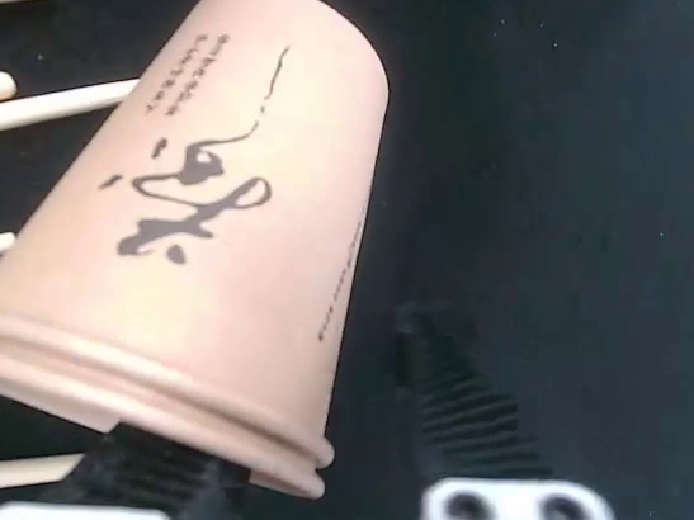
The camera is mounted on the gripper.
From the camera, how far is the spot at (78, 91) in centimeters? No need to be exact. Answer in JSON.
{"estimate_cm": 13}
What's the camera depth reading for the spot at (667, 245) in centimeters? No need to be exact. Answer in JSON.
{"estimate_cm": 32}
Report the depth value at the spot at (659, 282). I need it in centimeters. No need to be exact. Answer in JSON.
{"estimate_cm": 31}
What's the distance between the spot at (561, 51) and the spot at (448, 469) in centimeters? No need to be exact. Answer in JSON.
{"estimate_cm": 22}
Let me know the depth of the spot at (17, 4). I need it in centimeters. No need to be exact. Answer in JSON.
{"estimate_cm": 13}
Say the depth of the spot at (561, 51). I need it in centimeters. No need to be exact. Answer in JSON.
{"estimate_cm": 25}
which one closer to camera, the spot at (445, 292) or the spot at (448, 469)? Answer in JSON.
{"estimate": "spot at (448, 469)"}
